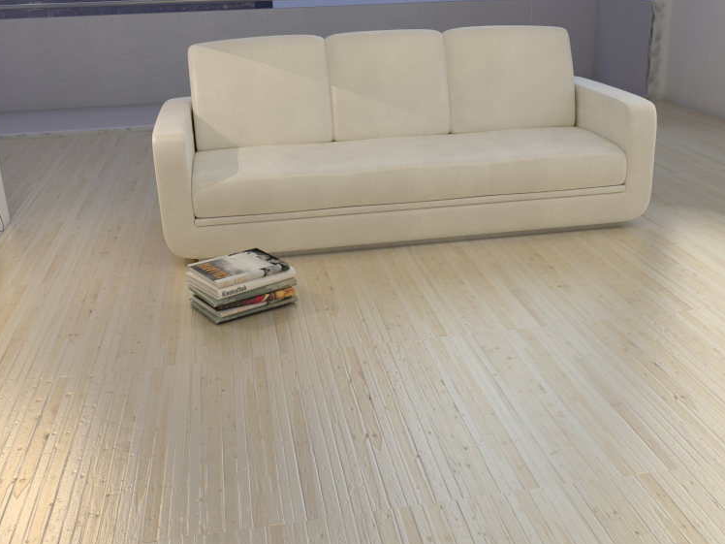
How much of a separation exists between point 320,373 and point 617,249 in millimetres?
1607

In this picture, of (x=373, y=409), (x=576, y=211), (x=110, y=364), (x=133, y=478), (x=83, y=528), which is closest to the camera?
(x=83, y=528)

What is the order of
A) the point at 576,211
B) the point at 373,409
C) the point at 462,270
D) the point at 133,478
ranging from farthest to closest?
the point at 576,211 > the point at 462,270 > the point at 373,409 > the point at 133,478

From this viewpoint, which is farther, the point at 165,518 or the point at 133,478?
the point at 133,478

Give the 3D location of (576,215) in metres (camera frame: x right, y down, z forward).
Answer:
(0.96, -0.25, 3.83)

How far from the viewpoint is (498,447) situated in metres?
2.23

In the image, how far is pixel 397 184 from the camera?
3638 mm

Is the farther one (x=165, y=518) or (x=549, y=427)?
(x=549, y=427)

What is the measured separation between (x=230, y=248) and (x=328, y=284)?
0.51 metres

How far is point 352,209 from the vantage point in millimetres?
3658

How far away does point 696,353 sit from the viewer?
106 inches

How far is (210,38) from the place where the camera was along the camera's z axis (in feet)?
24.3

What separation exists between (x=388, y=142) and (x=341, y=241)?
0.60 m

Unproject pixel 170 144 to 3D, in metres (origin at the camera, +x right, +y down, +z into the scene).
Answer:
(-0.77, -0.51, 3.46)

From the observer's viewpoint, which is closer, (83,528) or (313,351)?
(83,528)

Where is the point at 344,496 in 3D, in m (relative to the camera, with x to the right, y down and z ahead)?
(-0.04, 0.54, 2.06)

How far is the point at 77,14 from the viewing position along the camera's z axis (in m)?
11.0

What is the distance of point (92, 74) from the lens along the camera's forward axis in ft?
24.2

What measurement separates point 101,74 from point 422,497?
20.5 feet

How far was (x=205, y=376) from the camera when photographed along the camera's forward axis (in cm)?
268

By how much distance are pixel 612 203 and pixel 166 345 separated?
209 cm

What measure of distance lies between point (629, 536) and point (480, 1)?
5.41 metres

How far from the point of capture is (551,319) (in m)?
2.98
